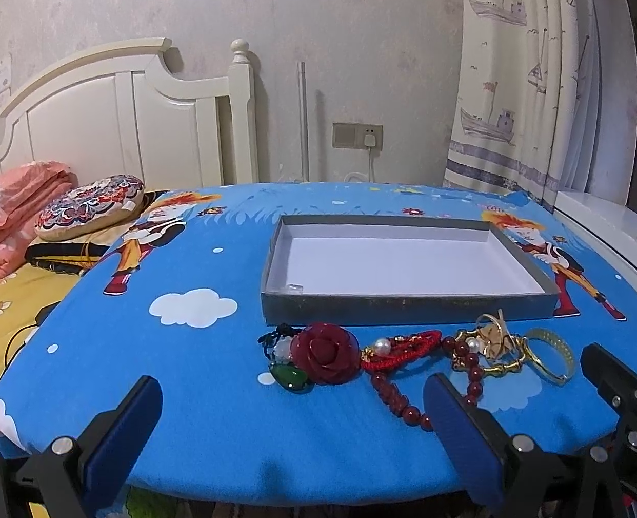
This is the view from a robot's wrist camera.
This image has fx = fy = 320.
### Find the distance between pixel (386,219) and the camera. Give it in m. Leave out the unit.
0.394

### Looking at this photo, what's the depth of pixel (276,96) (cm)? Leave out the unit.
97.5

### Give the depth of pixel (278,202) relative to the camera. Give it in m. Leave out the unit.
0.530

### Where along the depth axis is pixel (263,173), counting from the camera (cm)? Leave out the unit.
110.1

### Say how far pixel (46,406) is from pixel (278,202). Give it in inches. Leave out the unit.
17.7

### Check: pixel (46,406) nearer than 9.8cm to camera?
No

